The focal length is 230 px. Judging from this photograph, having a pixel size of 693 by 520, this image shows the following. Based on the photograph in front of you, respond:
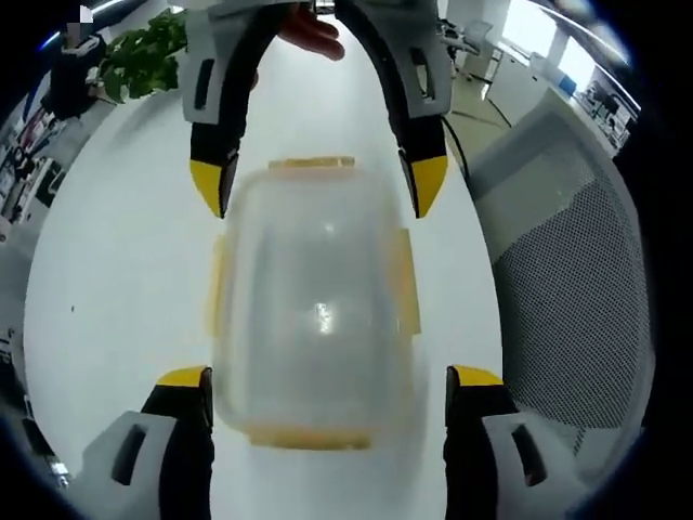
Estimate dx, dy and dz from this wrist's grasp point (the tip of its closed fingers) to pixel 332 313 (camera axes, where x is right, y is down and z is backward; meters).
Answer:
(-0.003, -0.010, -0.058)

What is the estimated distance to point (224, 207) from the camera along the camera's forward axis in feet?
0.43

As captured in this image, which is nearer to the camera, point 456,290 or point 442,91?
point 442,91

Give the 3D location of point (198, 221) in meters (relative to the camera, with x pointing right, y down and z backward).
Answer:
(-0.154, -0.046, -0.215)

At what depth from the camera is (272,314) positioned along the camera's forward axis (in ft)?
0.59

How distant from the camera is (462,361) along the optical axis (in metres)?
0.17

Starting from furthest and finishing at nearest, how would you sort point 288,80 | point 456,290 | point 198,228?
1. point 288,80
2. point 198,228
3. point 456,290

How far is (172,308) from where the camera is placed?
7.12 inches

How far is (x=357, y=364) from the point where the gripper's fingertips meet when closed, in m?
0.06

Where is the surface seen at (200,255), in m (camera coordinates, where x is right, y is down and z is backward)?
(-0.139, -0.008, -0.201)

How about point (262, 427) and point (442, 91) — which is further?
point (262, 427)

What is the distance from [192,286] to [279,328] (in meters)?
0.10

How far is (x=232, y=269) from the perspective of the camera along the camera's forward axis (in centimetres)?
19.6

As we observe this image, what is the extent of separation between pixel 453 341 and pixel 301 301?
135mm

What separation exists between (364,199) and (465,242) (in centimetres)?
11.2

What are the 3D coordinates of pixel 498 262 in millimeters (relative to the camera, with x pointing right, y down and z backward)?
(191, -1, -227)

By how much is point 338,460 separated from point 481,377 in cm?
14.0

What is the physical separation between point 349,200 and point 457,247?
0.385 feet

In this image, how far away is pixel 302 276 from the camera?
7.62 inches

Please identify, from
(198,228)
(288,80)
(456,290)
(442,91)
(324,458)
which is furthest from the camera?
(288,80)

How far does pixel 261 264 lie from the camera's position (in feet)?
0.65

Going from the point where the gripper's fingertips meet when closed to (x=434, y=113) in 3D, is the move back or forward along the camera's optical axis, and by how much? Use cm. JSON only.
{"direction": "back", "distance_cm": 3.9}

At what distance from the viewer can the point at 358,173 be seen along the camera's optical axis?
0.23 m

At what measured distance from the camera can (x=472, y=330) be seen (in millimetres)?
176

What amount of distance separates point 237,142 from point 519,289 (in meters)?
0.29

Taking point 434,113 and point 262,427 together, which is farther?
point 262,427

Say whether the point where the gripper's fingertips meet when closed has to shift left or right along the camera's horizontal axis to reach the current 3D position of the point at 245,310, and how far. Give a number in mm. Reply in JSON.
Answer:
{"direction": "left", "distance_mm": 78}
